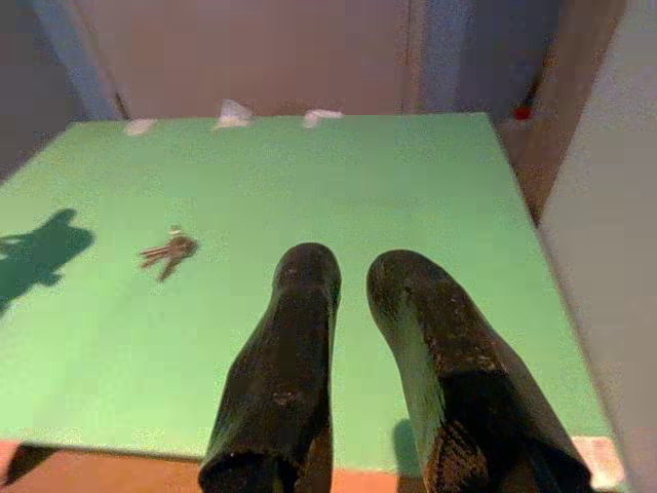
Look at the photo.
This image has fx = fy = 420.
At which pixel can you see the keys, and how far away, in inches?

(166, 250), 14.5 inches

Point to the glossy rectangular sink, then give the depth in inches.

I'd need a view that shows the glossy rectangular sink, and this one doesn't.

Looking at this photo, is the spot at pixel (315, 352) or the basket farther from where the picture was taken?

I can't see the basket here.

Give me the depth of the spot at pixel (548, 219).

Roughly 14.0 inches.

